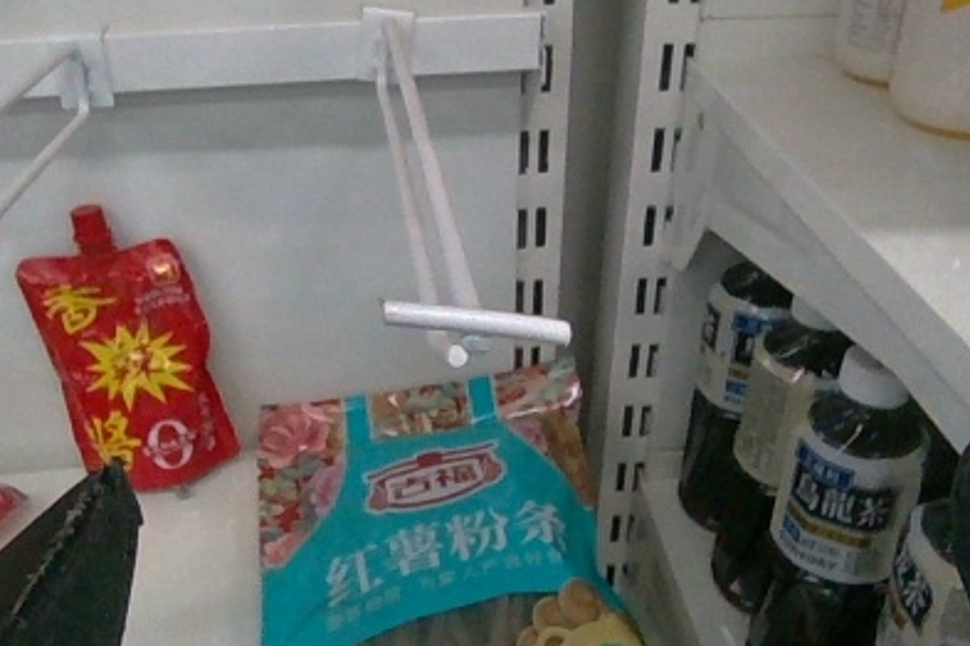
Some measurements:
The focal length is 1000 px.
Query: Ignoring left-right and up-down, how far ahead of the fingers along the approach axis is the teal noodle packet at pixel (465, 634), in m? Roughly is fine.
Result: 0.23 m
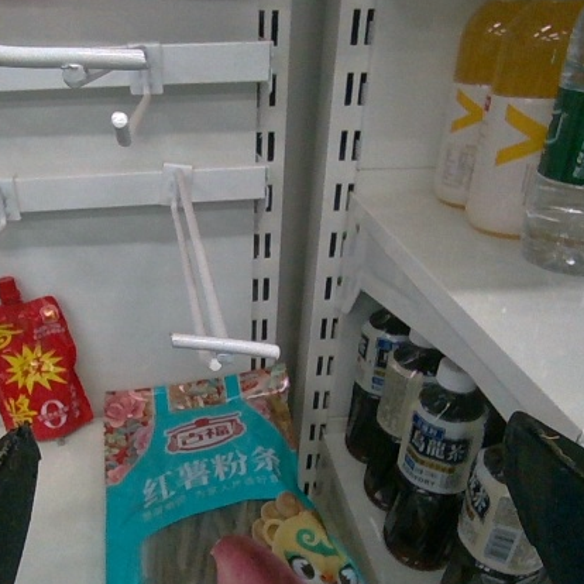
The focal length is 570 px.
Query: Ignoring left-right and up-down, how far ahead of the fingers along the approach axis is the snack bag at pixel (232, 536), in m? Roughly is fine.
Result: 0.21 m
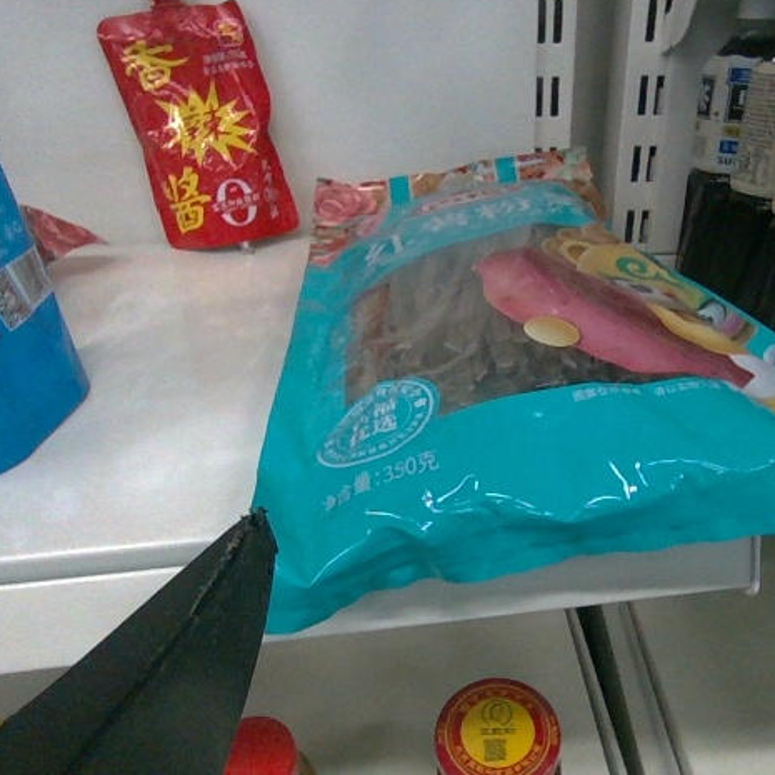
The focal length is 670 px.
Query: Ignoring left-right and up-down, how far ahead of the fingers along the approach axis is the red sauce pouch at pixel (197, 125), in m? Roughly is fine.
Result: 0.39 m
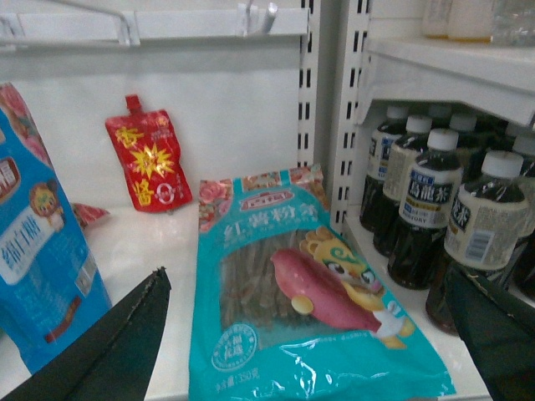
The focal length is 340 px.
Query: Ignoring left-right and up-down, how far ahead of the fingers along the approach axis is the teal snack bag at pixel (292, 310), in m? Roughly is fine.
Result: 0.14 m
